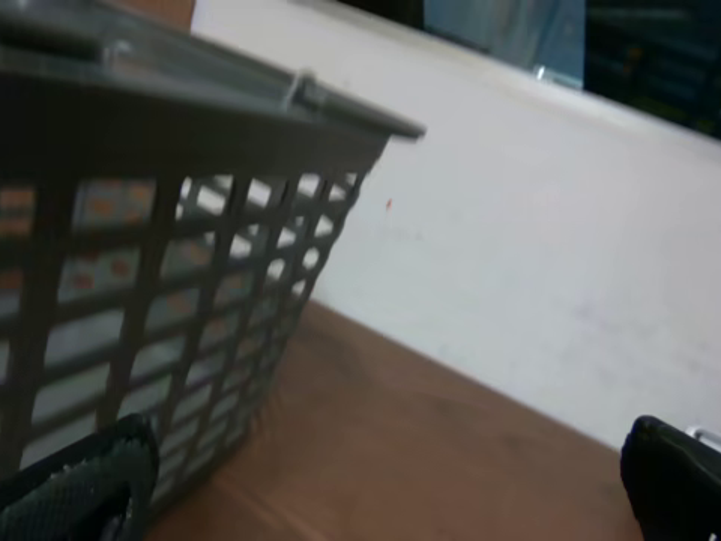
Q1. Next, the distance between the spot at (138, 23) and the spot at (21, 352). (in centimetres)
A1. approx. 33.6 cm

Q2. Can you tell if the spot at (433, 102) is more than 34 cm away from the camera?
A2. yes

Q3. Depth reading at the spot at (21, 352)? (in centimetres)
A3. approx. 14.0 cm

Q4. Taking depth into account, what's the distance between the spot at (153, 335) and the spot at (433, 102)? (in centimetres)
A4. approx. 49.4 cm

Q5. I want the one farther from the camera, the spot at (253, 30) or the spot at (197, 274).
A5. the spot at (253, 30)

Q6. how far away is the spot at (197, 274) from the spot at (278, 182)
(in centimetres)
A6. approx. 5.0 cm

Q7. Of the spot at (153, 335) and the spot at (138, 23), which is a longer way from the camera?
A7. the spot at (138, 23)

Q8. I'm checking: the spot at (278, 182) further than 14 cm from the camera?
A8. yes

